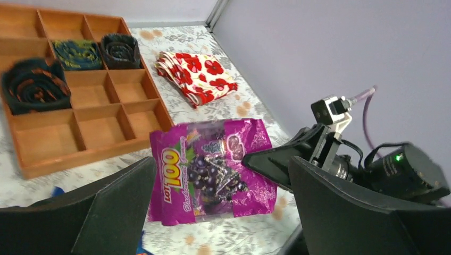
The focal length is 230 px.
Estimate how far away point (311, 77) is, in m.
0.71
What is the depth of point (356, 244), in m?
0.07
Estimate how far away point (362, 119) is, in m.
0.65
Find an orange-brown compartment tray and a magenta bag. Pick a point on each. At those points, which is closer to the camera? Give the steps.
Orange-brown compartment tray: pixel (66, 138), depth ≈ 41.1 cm
Magenta bag: pixel (207, 188), depth ≈ 28.4 cm
Comparison: 28.4 < 41.1
Closer to the camera: magenta bag
